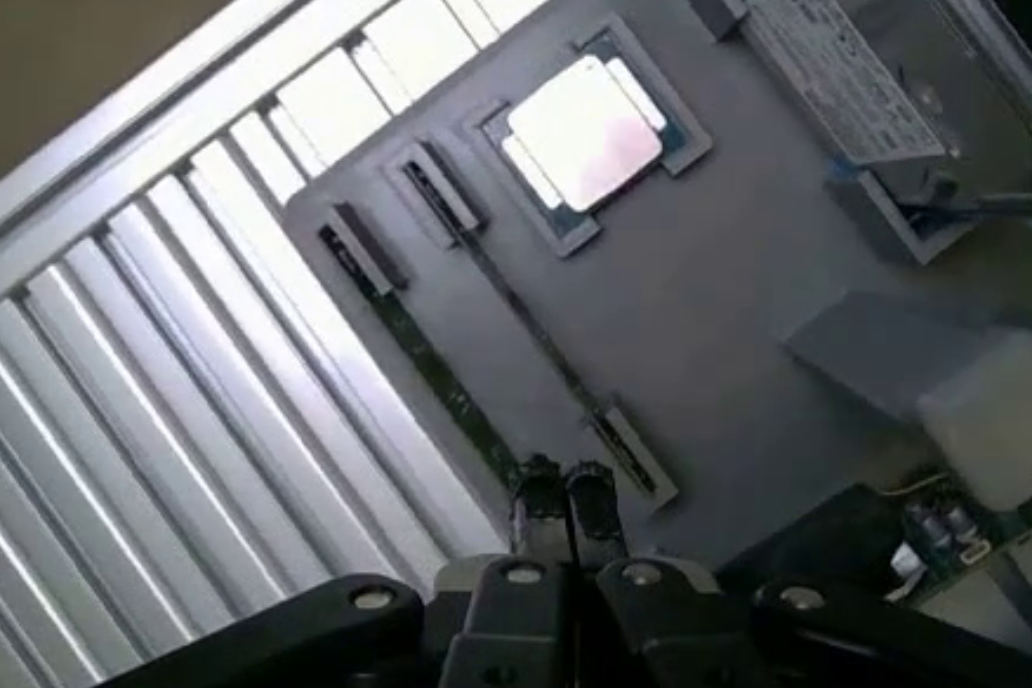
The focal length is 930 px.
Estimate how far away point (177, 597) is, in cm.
34.4
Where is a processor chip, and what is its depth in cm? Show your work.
Pixel: (580, 137)
Endpoints: (523, 180), (643, 89)
Size in pixels = √((643 - 523)² + (180 - 89)²) = 151 px
Physical size ≈ 5.0 cm
Depth = focal length × physical size / size in pixels = 930 × 5.0 / 151 = 30.8 cm
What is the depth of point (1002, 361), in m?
0.18
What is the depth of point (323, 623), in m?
0.10
